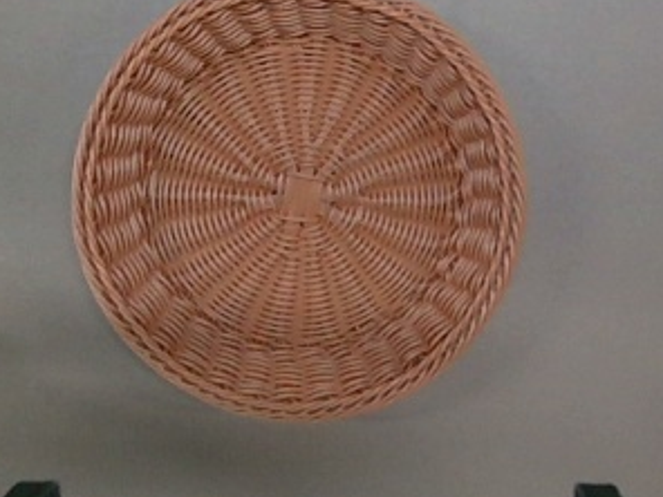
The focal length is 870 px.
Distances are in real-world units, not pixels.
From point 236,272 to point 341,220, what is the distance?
81 mm

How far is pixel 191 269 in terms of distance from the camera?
2.000 feet

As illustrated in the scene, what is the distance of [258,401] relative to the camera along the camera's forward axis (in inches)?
23.09

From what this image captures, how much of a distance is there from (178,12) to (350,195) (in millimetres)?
167

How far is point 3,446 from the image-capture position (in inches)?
25.07

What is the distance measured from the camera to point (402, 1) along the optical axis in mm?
545

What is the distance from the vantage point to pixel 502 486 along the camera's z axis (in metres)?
0.656

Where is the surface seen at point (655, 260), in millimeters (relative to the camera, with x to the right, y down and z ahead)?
(242, 9, 634)

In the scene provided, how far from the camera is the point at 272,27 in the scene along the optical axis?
1.883 feet

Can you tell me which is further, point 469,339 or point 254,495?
point 254,495

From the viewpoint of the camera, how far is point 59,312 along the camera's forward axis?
623 millimetres

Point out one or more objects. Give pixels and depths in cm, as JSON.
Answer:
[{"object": "basket", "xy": [301, 191], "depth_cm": 60.3}]

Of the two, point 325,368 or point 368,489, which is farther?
point 368,489

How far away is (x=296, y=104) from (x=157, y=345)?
0.186 meters

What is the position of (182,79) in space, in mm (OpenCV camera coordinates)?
(-98, -113, 582)

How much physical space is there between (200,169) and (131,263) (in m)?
0.078

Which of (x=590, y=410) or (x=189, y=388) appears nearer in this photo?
(x=189, y=388)

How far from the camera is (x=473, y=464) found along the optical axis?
652 mm
